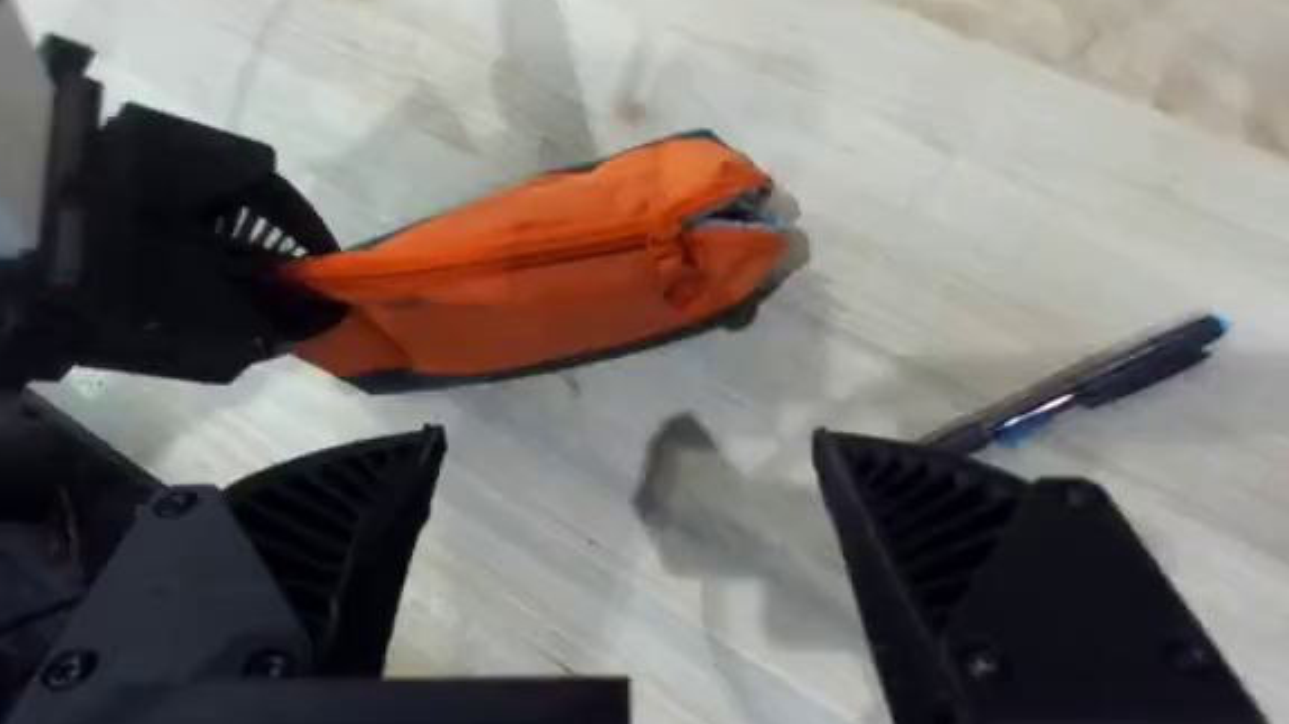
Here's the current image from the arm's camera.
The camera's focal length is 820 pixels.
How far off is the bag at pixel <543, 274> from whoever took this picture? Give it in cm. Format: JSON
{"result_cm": 30.7}

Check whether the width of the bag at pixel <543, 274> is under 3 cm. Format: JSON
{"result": false}

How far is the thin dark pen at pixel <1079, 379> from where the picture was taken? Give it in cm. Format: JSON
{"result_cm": 32.4}

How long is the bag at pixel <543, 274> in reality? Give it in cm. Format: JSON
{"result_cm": 19.9}

